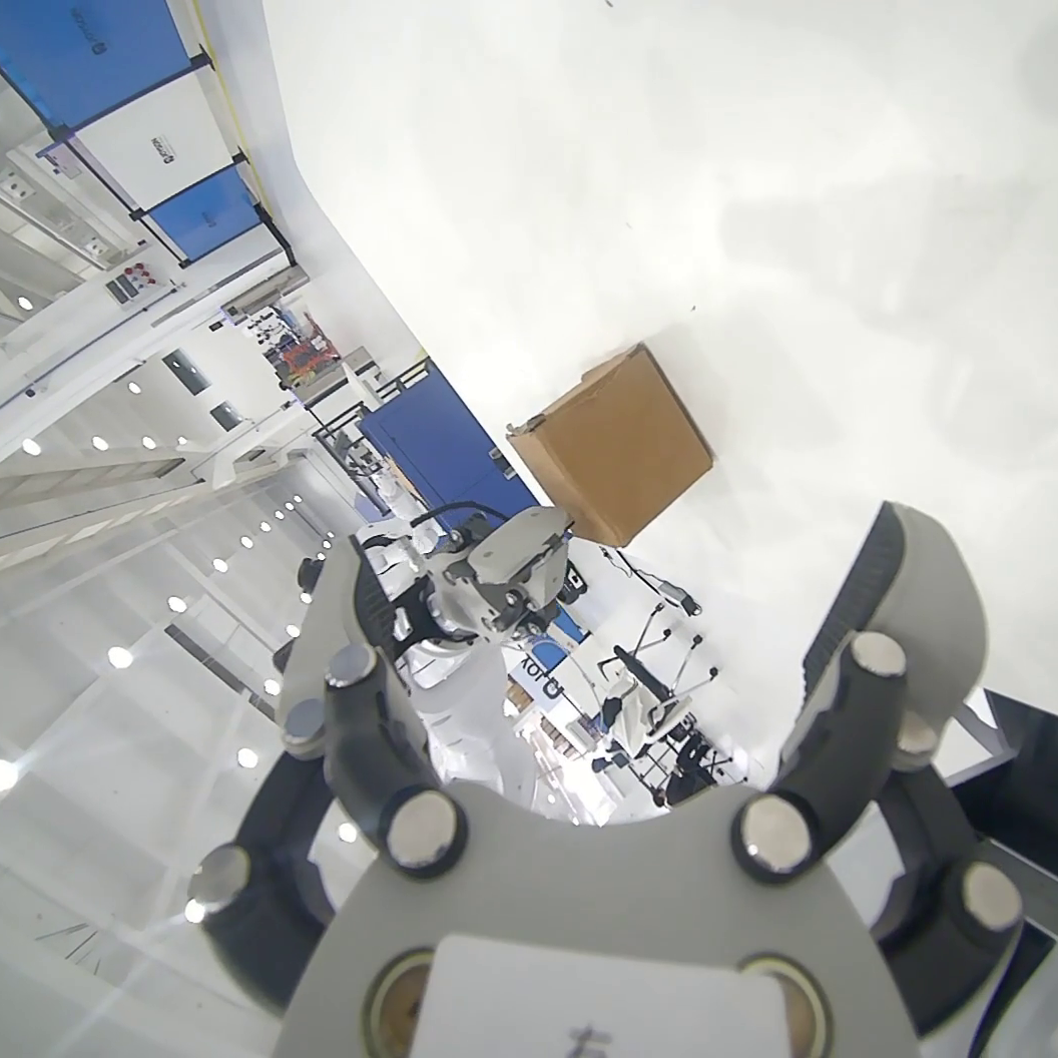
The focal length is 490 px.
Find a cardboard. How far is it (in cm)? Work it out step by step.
Position in the image: (617, 446)
Edges: (573, 389), (662, 510)
Size in the image = √((662 − 573)² + (510 − 389)²) = 150 px
Physical size ≈ 8.6 cm
Distance = focal length × physical size ÷ size in the image = 490 × 8.6 ÷ 150 = 28.1 cm
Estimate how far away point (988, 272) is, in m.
0.13
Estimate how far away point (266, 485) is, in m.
5.62
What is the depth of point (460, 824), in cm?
5.6
